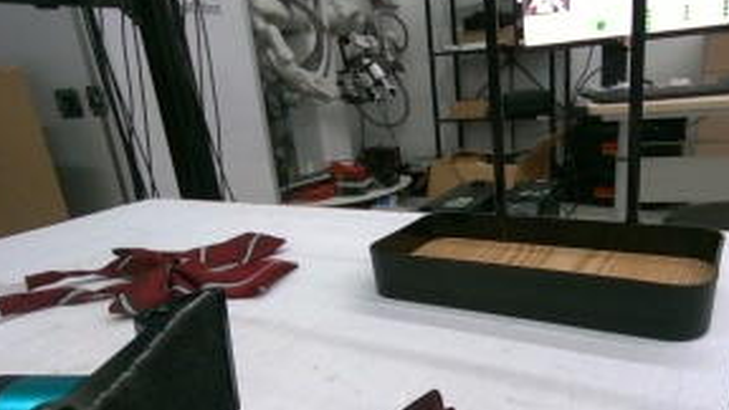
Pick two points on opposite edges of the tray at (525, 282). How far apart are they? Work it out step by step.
Real size ≈ 18.6 cm
Edge pixels: (372, 255), (715, 287)
Size in pixels = √((715 - 372)² + (287 - 255)²) = 344 px
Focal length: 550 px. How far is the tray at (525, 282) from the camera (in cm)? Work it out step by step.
Depth = focal length × real size / size in pixels = 550 × 18.6 / 344 = 29.7 cm
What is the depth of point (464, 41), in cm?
312.5
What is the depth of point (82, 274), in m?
0.424
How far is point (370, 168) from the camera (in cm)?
328.9
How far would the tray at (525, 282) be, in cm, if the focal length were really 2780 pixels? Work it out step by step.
Depth = focal length × real size / size in pixels = 2780 × 18.6 / 344 = 150.3 cm
